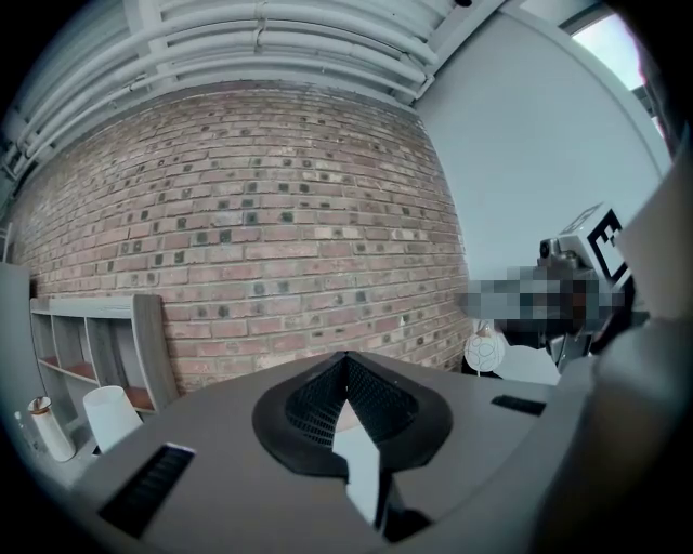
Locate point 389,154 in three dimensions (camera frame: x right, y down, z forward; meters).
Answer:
(0.224, -0.628, 0.718)

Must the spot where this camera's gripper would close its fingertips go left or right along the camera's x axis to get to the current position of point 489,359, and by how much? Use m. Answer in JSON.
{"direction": "right", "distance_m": 0.413}

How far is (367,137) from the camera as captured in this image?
2.253 ft

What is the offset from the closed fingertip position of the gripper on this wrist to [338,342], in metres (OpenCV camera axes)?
(-0.033, 0.173, 0.416)

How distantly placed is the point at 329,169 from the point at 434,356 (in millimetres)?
946

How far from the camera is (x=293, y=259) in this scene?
0.511m

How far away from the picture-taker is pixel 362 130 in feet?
2.248

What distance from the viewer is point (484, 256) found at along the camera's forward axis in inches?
28.49

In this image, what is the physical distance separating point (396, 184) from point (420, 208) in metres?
0.166

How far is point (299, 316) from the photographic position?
495mm

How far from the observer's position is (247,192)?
47.7cm

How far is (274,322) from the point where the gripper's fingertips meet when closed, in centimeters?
43.3

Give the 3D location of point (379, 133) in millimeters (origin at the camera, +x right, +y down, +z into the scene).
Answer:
(184, -780, 722)

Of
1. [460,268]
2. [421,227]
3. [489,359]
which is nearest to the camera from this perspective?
[489,359]

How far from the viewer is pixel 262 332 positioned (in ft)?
1.481

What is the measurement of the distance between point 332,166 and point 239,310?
0.636 m

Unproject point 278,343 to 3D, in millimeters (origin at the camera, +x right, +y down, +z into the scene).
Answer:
(-207, 212, 463)

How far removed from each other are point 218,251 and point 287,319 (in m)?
0.307

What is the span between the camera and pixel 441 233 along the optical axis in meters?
0.765

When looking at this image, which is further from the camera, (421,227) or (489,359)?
(421,227)

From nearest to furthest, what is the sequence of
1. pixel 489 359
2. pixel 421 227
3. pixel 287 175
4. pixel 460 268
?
1. pixel 489 359
2. pixel 287 175
3. pixel 421 227
4. pixel 460 268

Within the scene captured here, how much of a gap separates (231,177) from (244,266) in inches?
13.17

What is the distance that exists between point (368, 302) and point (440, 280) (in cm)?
40.2

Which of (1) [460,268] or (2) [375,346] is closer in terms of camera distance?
(2) [375,346]

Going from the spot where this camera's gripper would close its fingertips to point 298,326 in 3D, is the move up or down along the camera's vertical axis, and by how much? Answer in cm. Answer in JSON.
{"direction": "down", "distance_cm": 10.7}

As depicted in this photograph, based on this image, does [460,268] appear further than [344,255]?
Yes

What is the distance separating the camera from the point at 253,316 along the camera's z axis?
44.9 centimetres
